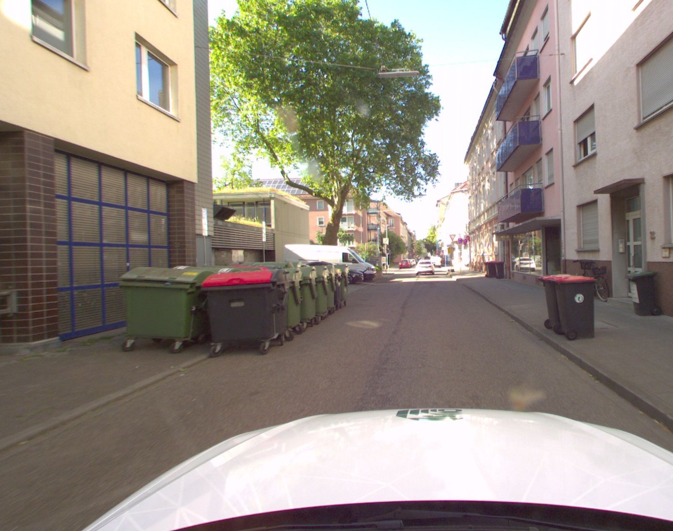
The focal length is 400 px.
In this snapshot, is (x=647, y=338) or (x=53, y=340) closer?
(x=647, y=338)

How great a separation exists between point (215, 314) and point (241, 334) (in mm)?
548

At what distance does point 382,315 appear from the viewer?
11202 mm

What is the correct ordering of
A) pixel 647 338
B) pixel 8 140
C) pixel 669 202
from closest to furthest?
pixel 647 338 → pixel 669 202 → pixel 8 140

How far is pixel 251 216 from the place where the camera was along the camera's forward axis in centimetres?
3786

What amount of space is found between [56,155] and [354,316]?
710cm

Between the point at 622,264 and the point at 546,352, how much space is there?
5.18 m

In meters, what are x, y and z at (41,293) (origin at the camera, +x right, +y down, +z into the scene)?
(-4.79, 0.45, 8.10)

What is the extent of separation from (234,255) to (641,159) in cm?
2662

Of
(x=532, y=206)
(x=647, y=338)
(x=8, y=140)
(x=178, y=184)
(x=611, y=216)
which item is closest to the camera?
(x=647, y=338)

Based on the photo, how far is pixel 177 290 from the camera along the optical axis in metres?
7.72

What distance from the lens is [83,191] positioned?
954 cm

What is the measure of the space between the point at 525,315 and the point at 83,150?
32.8 ft

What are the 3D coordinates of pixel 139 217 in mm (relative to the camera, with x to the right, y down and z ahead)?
(-5200, -1325, 12596)

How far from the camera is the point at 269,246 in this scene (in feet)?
113

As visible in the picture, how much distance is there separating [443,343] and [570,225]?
327 inches

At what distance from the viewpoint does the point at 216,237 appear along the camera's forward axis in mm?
26645

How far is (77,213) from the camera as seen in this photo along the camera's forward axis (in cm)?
947

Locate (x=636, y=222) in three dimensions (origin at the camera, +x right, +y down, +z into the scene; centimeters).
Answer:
(724, -103, 837)

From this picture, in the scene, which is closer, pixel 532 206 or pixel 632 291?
pixel 632 291

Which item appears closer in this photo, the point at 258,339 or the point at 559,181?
the point at 258,339

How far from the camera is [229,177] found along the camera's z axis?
54.6 metres

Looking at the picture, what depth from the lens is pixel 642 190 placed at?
7700 millimetres
